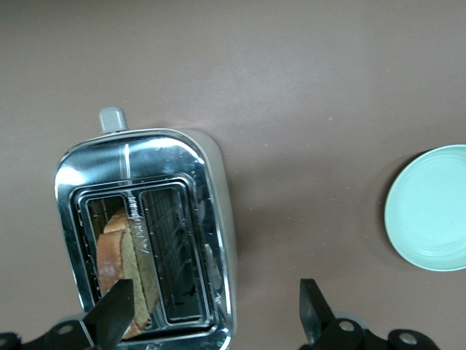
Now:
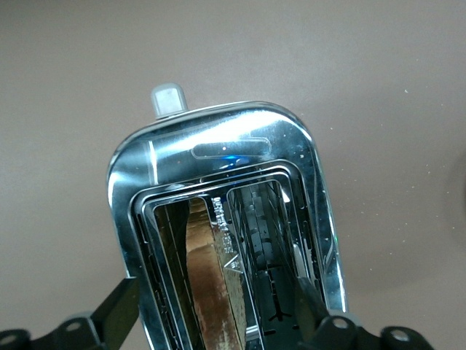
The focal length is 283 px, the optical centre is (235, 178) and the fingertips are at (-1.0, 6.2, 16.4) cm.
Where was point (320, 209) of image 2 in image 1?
[207, 211]
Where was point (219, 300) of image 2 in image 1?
[114, 267]
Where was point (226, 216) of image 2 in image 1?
[139, 211]
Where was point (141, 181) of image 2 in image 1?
[78, 181]
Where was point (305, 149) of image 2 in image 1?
[195, 167]
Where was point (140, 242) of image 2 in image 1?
[77, 225]
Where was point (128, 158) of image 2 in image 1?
[70, 164]
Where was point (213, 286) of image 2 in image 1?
[111, 258]
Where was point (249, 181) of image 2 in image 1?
[157, 186]
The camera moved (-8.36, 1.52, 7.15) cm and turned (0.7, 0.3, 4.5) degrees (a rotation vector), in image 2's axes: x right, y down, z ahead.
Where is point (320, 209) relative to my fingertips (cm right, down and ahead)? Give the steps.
Same point in image 1: (207, 211)
Lens distortion: small
Without the rotation = (207, 211) rotated by (-0.7, -0.3, -4.5) degrees = (208, 217)
Parallax in x = 208 - 320 = -112 px
Pixels from centre = 208 - 235 = -27 px
Depth = (focal length * move right - pixels from centre * move ahead) / parallax = (283 * (-8.36) - (-27) * 7.15) / (-112) = (-2365.88 - (-193.05)) / (-112) = -2172.83 / (-112) = 19.4 cm
Right of the camera = (x - centre x) * depth / focal length = (320 - 235) * 19.4 / 283 = 5.8 cm
Down from the camera = (y - centre y) * depth / focal length = (209 - 178) * 19.4 / 283 = 2.1 cm
Offset = (right, down, depth) - fingertips = (5.8, 2.1, 19.4) - (-1.0, 6.2, 16.4) = (6.8, -4.1, 3.0) cm
Between the fingers? no
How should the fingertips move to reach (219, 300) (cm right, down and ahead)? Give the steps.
Same point in image 1: (114, 267)
Lens distortion: small
Without the rotation = (114, 267) rotated by (-0.7, -0.3, -4.5) degrees = (119, 280)
Parallax in x = 119 - 219 = -100 px
Pixels from centre = 119 - 235 = -116 px
Depth = (focal length * move right - pixels from centre * move ahead) / parallax = (283 * (-8.36) - (-116) * 7.15) / (-100) = (-2365.88 - (-829.4)) / (-100) = -1536.48 / (-100) = 15.4 cm
Right of the camera = (x - centre x) * depth / focal length = (219 - 235) * 15.4 / 283 = -0.9 cm
Down from the camera = (y - centre y) * depth / focal length = (300 - 178) * 15.4 / 283 = 6.6 cm
Offset = (right, down, depth) - fingertips = (-0.9, 6.6, 15.4) - (-1.0, 6.2, 16.4) = (0.1, 0.4, -1.0) cm
Between the fingers? yes
